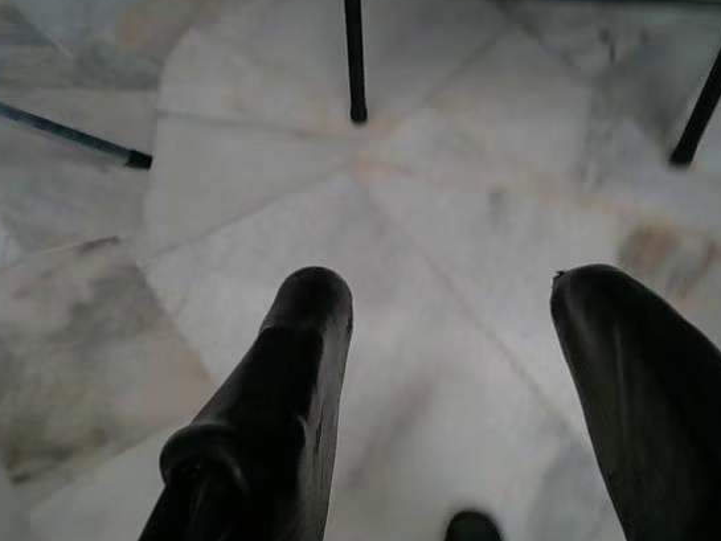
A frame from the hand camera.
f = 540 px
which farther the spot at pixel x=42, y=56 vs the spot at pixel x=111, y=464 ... The spot at pixel x=42, y=56
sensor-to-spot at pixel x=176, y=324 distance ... 74.2 cm
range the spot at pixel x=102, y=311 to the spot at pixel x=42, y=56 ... 48.4 cm
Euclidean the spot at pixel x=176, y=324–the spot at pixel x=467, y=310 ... 39.6 cm
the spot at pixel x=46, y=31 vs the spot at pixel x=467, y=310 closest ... The spot at pixel x=467, y=310
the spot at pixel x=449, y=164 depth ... 71.3 cm
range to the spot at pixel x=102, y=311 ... 77.8 cm
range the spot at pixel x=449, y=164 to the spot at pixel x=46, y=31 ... 75.6 cm
